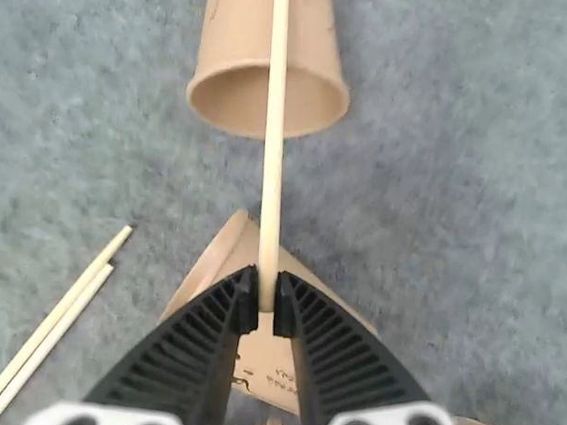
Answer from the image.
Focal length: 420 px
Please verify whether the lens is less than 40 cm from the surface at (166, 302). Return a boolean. True
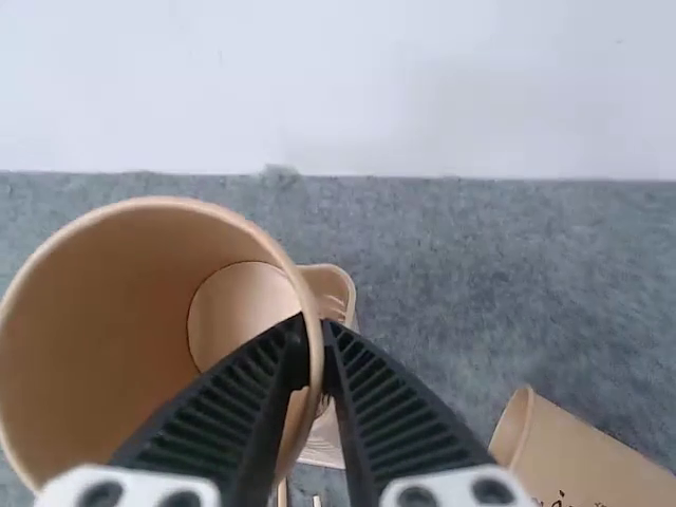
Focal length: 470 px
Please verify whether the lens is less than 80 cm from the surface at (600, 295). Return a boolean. True
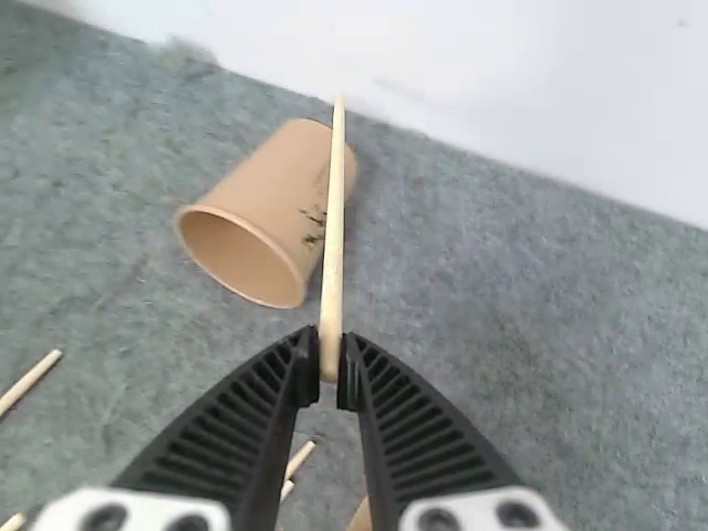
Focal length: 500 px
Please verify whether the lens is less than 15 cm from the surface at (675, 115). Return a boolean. False
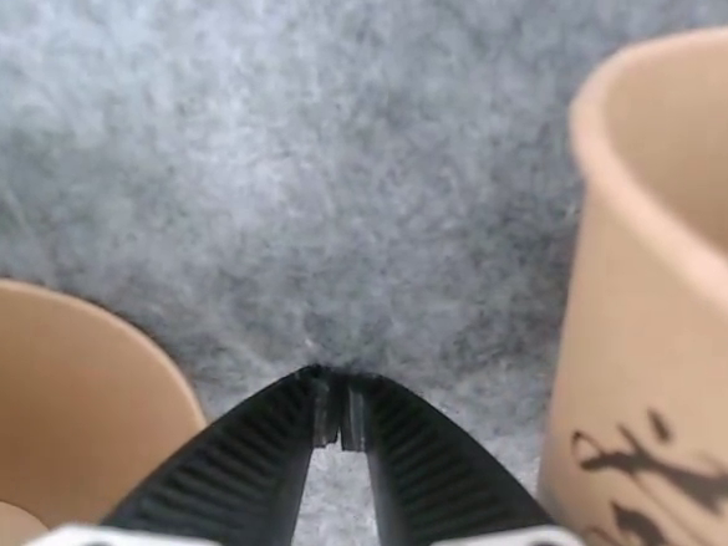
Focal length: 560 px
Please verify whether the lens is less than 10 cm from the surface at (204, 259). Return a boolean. False
